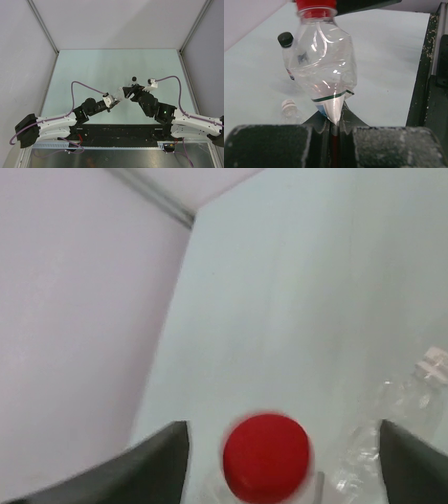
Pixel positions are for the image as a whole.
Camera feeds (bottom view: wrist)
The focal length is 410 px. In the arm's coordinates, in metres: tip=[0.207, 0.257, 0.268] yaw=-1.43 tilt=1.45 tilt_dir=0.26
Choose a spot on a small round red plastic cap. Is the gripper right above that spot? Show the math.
Small round red plastic cap: pixel (266, 457)
Going straight down, the gripper lands at: (282, 432)
Offset right in the image ≈ 0.003 m
Offset up in the image ≈ -0.014 m
Image right, in the arm's axes = (cos(yaw), sin(yaw)) = (cos(-1.43), sin(-1.43)) = (0.140, -0.990)
Image up, in the arm's axes = (-sin(yaw), cos(yaw)) = (0.990, 0.140)
Move = offset right · image right + offset up · image up = 0.003 · (0.140, -0.990) + (-0.014) · (0.990, 0.140) = (-0.013, -0.005) m
Goal = tip + move = (0.207, 0.257) + (-0.013, -0.005) = (0.194, 0.252) m
Length of the move = √((-0.013)² + (-0.005)²) = 0.014 m
Lined up (within 0.02 m)? 0.014 < 0.02, so yes
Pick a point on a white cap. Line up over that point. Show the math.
White cap: pixel (437, 363)
Going straight down, the gripper lands at: (282, 432)
Offset right in the image ≈ -0.011 m, ignoring height (the point only appears right of the landing spot because of the viewpoint)
Offset up in the image ≈ 0.131 m
Image right, in the arm's axes = (cos(yaw), sin(yaw)) = (cos(-1.43), sin(-1.43)) = (0.140, -0.990)
Image up, in the arm's axes = (-sin(yaw), cos(yaw)) = (0.990, 0.140)
Move = offset right · image right + offset up · image up = -0.011 · (0.140, -0.990) + 0.131 · (0.990, 0.140) = (0.128, 0.029) m
Goal = tip + move = (0.207, 0.257) + (0.128, 0.029) = (0.335, 0.286) m
Length of the move = √(0.128² + 0.029²) = 0.131 m
Already lined up (within 0.02 m)? 0.131 ≥ 0.02, so no
